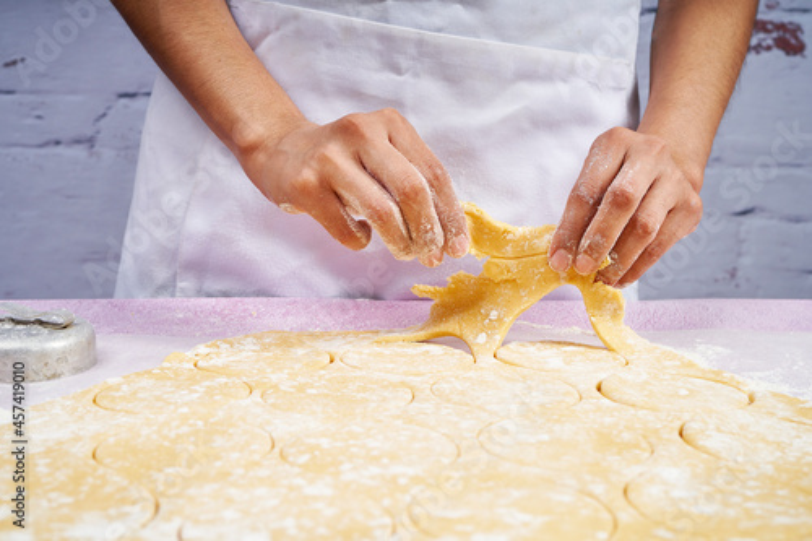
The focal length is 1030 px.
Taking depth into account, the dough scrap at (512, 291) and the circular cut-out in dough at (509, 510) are 226 millimeters apart.
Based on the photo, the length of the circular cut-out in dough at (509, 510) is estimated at 91 millimeters.
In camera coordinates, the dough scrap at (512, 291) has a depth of 659 millimeters.
